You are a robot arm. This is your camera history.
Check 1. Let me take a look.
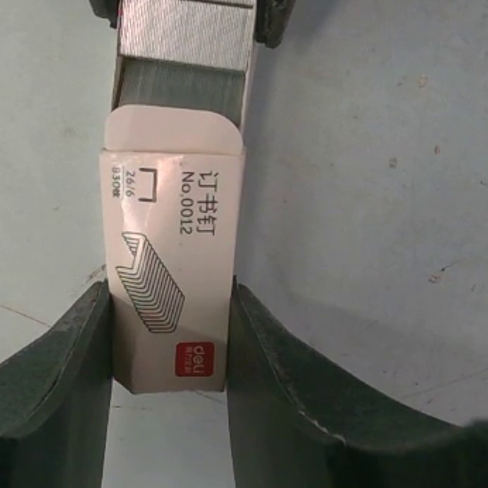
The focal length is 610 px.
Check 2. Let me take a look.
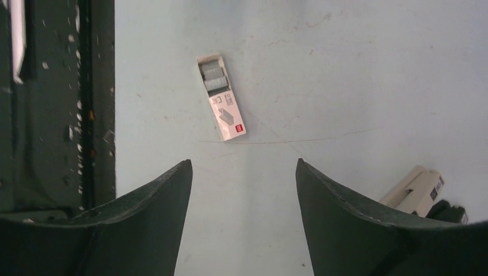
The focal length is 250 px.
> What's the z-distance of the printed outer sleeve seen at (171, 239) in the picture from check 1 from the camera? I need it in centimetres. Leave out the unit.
12.7
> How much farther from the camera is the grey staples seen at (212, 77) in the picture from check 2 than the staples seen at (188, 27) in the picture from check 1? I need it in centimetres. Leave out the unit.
17.8
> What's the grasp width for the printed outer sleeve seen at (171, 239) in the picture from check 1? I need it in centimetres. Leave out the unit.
2.7
